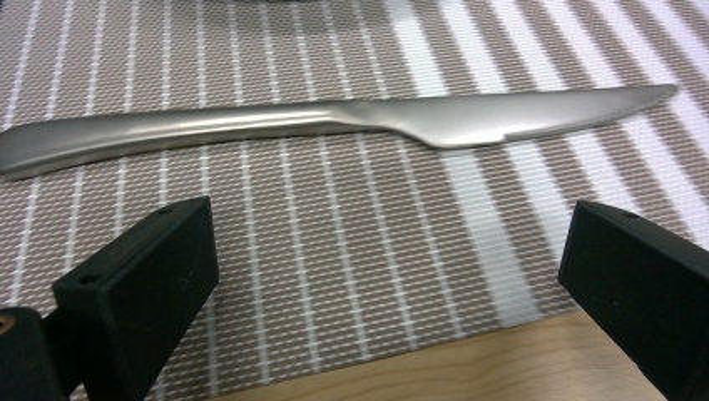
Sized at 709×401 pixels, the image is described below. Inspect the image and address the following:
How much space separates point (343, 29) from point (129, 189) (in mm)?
98

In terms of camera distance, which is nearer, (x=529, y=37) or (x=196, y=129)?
(x=196, y=129)

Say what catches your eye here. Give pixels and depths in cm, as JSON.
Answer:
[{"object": "knife", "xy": [335, 126], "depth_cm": 12.0}]

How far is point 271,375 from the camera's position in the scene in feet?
0.298

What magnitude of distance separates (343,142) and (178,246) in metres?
0.066

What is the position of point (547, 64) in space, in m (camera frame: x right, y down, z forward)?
(0.075, -0.053, 0.140)

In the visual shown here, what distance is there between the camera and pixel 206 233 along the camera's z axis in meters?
0.082

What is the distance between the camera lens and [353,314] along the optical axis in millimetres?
98

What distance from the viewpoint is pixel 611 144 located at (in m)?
0.125

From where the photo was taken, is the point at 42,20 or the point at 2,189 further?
the point at 42,20

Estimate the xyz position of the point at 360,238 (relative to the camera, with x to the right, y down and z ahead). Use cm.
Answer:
(0.2, 1.1, 10.7)

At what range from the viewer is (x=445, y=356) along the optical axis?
9.4 centimetres

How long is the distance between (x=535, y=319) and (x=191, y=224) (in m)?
0.091

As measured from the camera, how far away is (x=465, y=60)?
140 millimetres

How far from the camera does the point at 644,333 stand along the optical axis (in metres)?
0.067

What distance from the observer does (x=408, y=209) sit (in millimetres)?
112

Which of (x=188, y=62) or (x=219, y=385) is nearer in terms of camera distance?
(x=219, y=385)

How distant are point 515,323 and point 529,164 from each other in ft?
0.172
